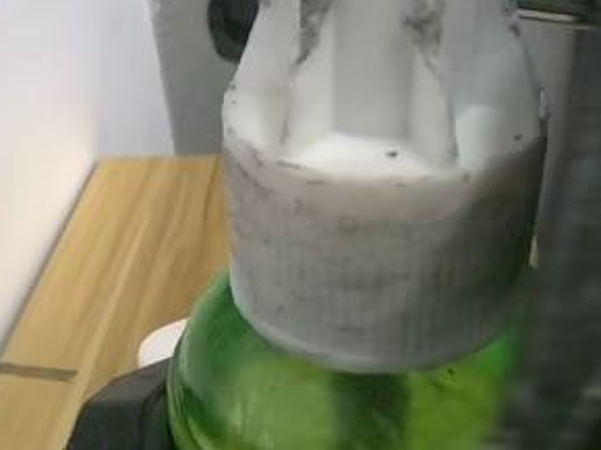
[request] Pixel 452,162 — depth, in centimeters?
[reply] 5.4 centimeters
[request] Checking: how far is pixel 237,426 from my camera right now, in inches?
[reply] 2.7 inches
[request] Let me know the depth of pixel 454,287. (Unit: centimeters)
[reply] 5.7 centimeters
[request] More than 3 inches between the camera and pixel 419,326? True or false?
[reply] False
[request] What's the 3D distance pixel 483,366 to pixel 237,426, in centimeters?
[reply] 2.1 centimeters
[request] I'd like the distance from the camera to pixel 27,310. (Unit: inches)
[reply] 18.1 inches
